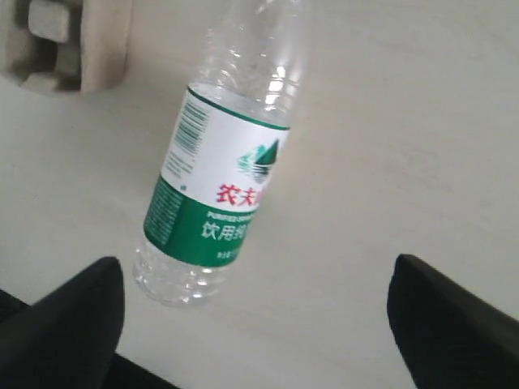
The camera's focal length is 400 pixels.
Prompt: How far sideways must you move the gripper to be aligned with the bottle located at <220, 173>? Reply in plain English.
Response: Seen from the wrist camera, the bottle located at <220, 173> is offset from the fingertips by 1.8cm left.

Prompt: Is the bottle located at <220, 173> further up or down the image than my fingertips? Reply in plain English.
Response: In the image, the bottle located at <220, 173> appears further up.

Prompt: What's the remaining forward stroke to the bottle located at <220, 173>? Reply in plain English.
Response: Along where the gripper points, the separation between its tips and the bottle located at <220, 173> is 9.6cm.

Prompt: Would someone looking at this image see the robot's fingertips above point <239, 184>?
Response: No.

